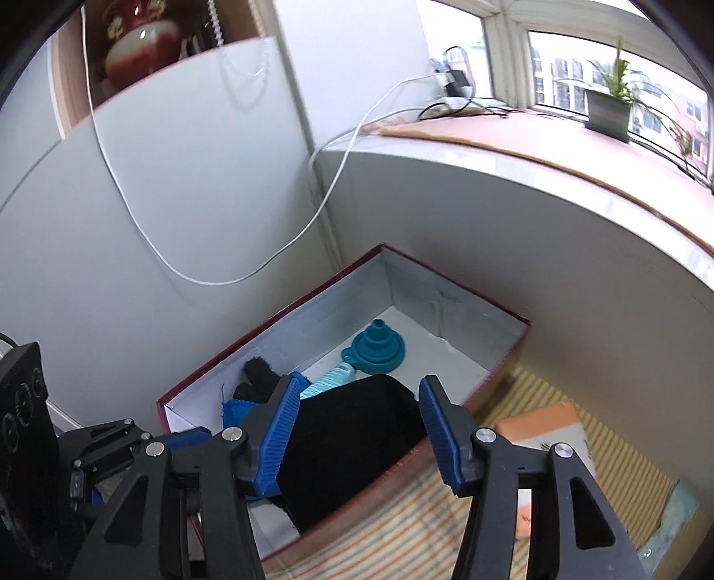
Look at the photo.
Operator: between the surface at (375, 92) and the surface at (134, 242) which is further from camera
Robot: Looks like the surface at (375, 92).
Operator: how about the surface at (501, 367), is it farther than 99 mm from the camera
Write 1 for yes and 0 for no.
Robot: 1
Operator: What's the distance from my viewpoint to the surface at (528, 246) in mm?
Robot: The depth is 186 mm.
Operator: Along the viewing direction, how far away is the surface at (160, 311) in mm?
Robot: Approximately 324 mm.
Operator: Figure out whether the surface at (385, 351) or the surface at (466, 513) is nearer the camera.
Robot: The closer one is the surface at (466, 513).
